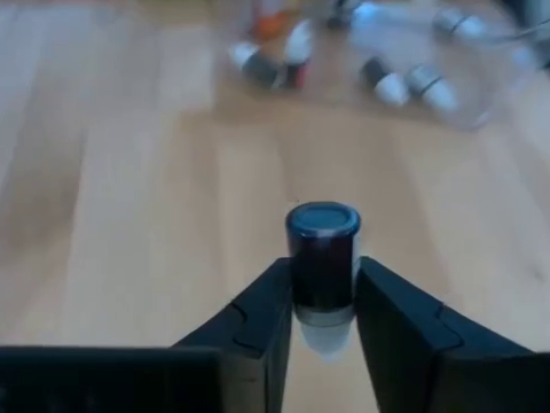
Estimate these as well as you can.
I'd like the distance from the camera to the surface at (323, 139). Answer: The surface at (323, 139) sits about 28 cm away.
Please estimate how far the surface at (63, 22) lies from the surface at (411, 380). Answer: Close to 39 cm.
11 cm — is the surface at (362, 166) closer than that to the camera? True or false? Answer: False
